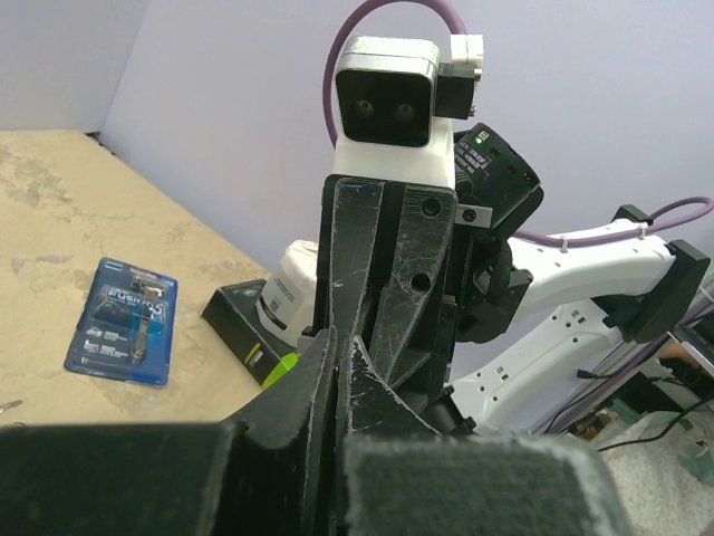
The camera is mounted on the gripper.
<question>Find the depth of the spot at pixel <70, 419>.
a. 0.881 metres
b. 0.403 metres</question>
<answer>b. 0.403 metres</answer>
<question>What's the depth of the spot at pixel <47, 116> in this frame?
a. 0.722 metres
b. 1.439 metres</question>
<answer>a. 0.722 metres</answer>
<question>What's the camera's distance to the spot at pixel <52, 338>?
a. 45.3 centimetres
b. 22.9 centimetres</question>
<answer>a. 45.3 centimetres</answer>
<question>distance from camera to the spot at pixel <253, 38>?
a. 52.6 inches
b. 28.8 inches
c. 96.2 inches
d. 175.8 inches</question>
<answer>b. 28.8 inches</answer>
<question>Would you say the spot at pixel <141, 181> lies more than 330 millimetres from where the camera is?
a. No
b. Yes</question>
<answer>b. Yes</answer>
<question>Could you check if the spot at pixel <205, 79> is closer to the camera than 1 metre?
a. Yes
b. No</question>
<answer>a. Yes</answer>
